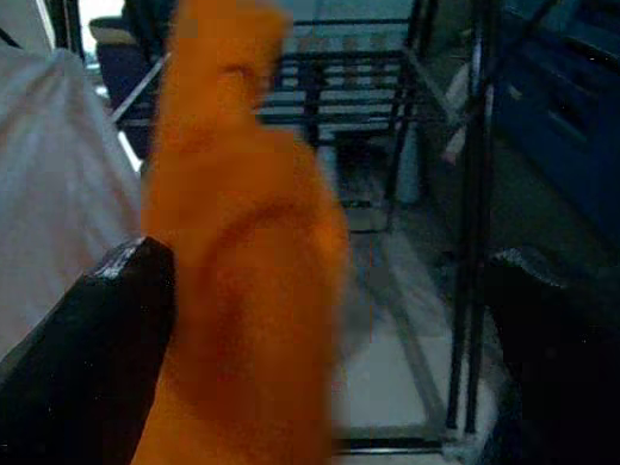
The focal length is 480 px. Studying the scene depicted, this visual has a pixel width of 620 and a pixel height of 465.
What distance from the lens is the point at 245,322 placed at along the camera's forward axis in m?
0.091

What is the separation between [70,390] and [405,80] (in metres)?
1.010

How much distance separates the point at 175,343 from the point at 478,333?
750mm

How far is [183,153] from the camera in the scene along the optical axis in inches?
4.82

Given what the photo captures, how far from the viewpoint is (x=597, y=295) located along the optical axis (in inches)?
2.94

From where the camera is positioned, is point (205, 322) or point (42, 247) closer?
point (205, 322)

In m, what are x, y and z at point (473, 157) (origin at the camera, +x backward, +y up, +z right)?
(-0.708, 0.107, 0.235)

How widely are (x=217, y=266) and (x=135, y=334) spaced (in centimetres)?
2.3

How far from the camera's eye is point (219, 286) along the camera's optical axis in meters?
0.094

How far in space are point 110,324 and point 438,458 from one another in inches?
33.54

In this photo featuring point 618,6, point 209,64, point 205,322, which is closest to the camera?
point 205,322

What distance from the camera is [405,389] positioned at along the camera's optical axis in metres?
0.899

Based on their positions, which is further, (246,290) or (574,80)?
(574,80)

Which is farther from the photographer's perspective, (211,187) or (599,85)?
(599,85)

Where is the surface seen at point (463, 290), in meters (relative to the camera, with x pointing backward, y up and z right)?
(-0.780, -0.092, 0.243)

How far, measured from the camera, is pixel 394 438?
2.670 ft

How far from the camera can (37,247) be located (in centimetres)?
23.7

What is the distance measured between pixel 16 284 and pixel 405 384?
0.794m

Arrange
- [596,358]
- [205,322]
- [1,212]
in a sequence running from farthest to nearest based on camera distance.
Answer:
[1,212], [205,322], [596,358]

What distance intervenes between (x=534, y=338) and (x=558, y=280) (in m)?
0.011

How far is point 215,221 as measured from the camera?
0.100 m

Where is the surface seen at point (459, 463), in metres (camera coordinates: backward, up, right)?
(-0.795, -0.378, 0.245)

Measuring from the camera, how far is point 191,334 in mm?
92
